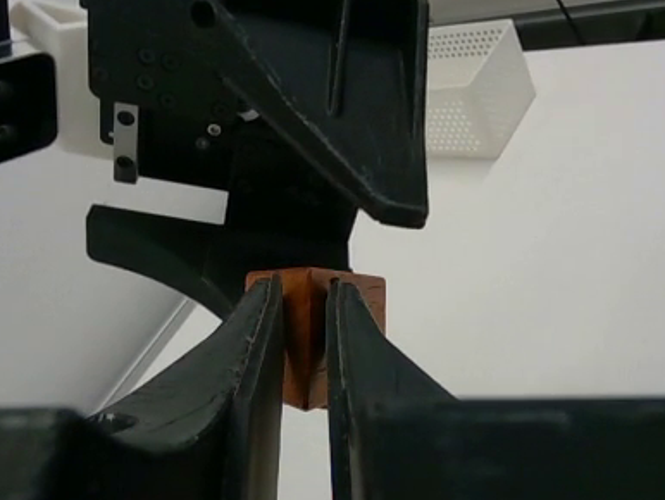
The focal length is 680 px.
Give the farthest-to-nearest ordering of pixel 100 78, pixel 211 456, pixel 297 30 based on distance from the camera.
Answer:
pixel 100 78 → pixel 297 30 → pixel 211 456

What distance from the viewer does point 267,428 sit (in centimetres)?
11.0

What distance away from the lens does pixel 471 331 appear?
23.02 inches

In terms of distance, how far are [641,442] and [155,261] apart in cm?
22.5

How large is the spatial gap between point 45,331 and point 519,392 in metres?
0.515

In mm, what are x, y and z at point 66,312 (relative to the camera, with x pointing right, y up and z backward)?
(-301, -70, -766)

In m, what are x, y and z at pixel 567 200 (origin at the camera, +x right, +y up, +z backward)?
(0.224, 0.047, -0.638)

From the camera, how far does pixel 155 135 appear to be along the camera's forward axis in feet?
0.815

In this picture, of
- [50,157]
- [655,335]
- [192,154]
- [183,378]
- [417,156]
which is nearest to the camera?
[183,378]

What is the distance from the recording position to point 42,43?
0.746ft

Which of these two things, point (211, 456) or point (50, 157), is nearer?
point (211, 456)

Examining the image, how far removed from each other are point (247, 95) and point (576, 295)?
455 millimetres

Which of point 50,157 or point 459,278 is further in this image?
point 50,157

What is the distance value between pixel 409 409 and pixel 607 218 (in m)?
0.617

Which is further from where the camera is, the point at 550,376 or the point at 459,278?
the point at 459,278

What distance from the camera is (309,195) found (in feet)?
0.818

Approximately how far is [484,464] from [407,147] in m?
0.135

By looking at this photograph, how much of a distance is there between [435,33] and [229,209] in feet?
2.079

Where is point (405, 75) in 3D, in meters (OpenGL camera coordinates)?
(0.020, 0.048, -0.184)

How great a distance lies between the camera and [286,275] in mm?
144

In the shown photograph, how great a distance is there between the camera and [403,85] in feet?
0.595

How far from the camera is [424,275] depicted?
656 millimetres

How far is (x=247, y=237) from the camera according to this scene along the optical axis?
0.249 meters
